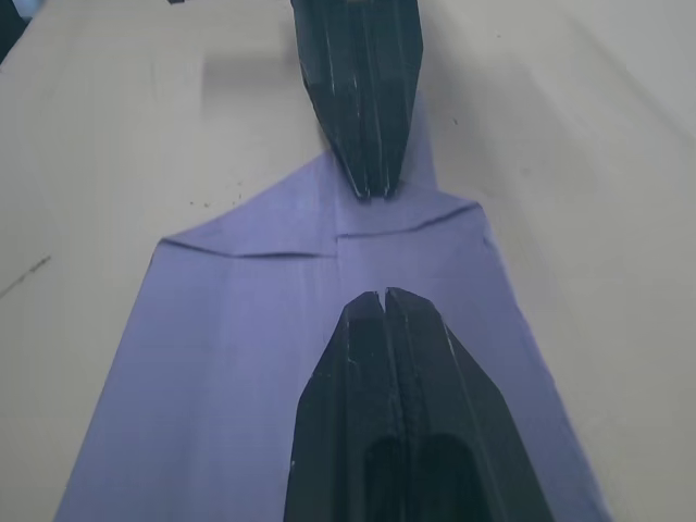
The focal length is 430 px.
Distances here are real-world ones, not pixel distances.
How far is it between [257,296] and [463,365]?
0.186 feet

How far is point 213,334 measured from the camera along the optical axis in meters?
0.100

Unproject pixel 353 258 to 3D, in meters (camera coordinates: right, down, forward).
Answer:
(0.002, 0.000, 0.113)

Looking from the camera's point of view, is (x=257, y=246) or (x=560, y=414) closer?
(x=560, y=414)

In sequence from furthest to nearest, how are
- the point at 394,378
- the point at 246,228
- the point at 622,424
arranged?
the point at 246,228 → the point at 622,424 → the point at 394,378

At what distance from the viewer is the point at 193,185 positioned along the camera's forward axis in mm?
131

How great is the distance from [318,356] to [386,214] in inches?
1.84

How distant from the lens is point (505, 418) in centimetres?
6.2

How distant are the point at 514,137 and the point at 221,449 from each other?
127 mm

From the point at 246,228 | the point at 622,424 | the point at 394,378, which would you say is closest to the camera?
the point at 394,378

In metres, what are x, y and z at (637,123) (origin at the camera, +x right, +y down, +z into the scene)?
(0.104, -0.048, 0.150)

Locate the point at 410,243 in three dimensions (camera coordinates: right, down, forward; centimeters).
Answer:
(1.7, -0.4, 11.5)

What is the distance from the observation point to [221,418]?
0.088 meters

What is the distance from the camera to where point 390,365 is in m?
0.066

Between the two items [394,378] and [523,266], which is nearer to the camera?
[394,378]

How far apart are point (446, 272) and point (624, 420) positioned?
0.049 metres

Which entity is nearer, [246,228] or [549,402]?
[549,402]

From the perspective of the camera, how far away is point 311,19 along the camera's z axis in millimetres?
112

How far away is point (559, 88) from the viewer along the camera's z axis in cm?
16.0

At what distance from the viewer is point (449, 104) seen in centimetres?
15.2

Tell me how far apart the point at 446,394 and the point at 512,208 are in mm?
75

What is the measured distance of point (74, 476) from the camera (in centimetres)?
8.2
